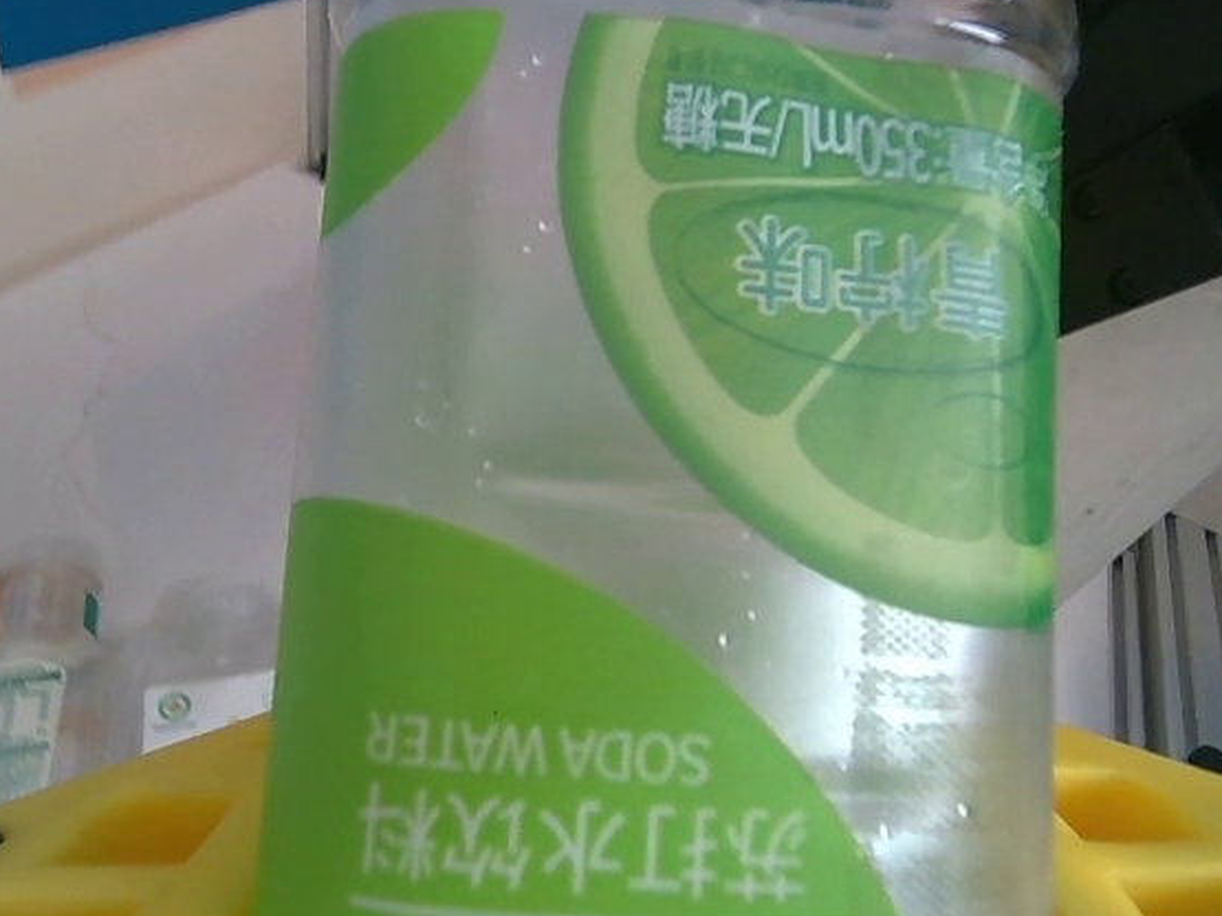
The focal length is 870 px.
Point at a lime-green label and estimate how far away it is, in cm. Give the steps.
Position in the image: (815, 230)
Endpoints: (805, 562), (812, 49)
Apparent size = sqrt((812 - 805)^2 + (562 - 49)^2) = 513 px
True size: about 3.6 cm
Depth = focal length * true size / apparent size = 870 * 3.6 / 513 = 6.1 cm
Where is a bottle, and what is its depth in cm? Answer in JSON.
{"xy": [668, 641], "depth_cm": 5.4}
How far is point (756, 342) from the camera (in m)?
0.058
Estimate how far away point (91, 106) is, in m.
0.542
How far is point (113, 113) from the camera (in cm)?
56.0
